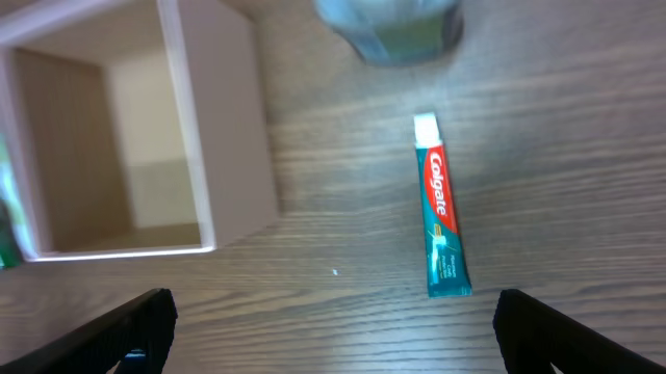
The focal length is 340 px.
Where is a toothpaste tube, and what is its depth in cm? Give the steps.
Location: (450, 284)
Endpoints: (434, 115), (450, 295)
Apparent span = √((450 − 434)² + (295 − 115)²) = 181 px
Real span ≈ 13.9 cm
Distance = focal length × real span ÷ apparent span = 340 × 13.9 ÷ 181 = 26.1 cm
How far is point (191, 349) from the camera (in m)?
0.38
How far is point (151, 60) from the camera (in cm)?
34.2
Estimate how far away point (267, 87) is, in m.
0.31
